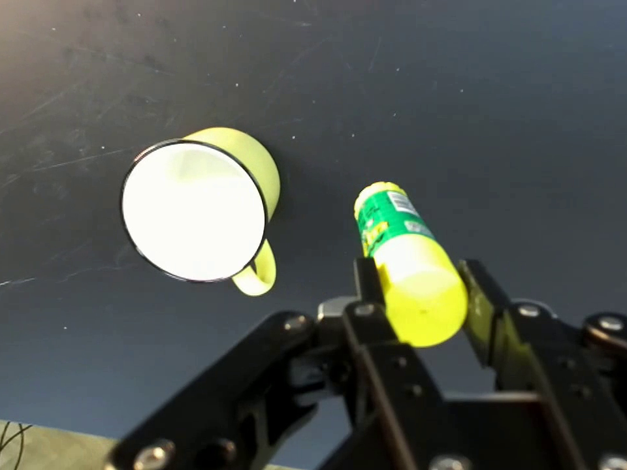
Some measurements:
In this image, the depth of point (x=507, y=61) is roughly 13.3 in.
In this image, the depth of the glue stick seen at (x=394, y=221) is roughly 7.5 in.
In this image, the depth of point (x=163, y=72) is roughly 14.4 in.
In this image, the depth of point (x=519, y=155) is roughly 14.2 in.
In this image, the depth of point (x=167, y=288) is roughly 17.1 in.
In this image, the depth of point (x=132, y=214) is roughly 12.3 in.
